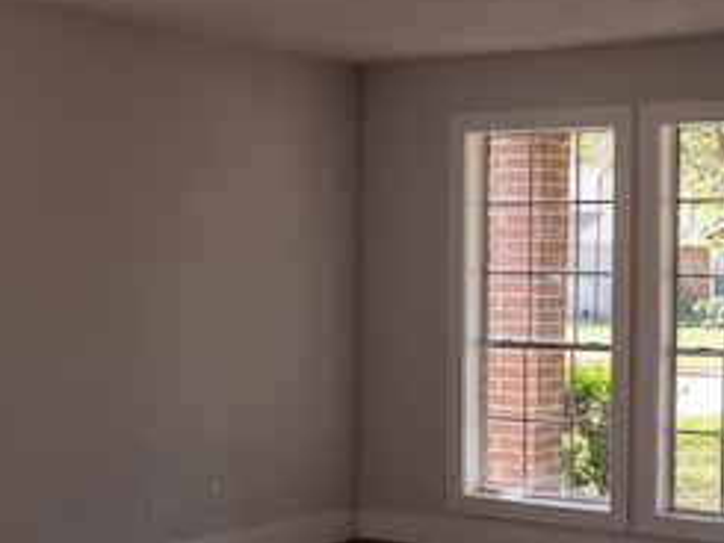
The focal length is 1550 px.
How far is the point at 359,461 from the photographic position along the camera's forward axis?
811cm

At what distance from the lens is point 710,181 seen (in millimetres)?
7223

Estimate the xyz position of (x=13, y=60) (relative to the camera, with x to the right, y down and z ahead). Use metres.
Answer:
(-1.38, -0.84, 6.10)

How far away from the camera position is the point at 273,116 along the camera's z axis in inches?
295

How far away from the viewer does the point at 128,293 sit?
670 centimetres

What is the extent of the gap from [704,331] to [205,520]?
247cm

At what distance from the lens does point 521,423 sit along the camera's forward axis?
781 centimetres

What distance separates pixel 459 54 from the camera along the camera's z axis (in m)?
7.59

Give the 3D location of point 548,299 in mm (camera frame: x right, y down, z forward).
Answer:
(916, 141, 7701)

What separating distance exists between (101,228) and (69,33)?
2.71 ft

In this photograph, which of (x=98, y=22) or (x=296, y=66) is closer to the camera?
(x=98, y=22)

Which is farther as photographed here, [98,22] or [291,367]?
[291,367]

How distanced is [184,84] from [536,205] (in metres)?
1.90

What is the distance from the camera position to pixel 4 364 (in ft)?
20.0

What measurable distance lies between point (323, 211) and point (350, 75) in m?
0.73

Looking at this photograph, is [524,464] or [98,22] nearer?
[98,22]

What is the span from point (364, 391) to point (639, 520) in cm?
163

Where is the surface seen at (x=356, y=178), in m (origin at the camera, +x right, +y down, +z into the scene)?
(-0.03, -0.48, 8.07)

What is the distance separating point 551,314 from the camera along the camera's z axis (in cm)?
769

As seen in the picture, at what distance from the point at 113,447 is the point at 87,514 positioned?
0.32 m

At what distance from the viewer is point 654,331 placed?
7.21 m
